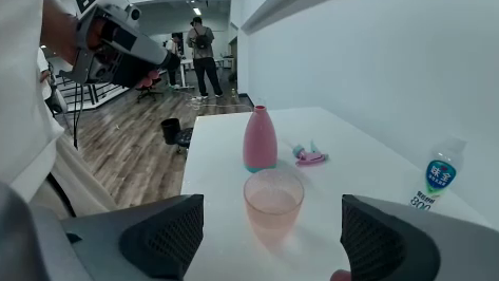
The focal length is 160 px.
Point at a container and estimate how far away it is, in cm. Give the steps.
Position in the image: (258, 139)
Edges: (244, 138), (276, 138)
Size in pixels = 276 - 244 = 32 px
True size: about 7.2 cm
Depth = focal length * true size / size in pixels = 160 * 7.2 / 32 = 36.0 cm
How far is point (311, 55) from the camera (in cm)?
95.8
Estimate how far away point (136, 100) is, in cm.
312.2
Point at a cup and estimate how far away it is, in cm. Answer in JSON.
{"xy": [272, 205], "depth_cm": 23.4}
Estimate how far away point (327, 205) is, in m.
0.281
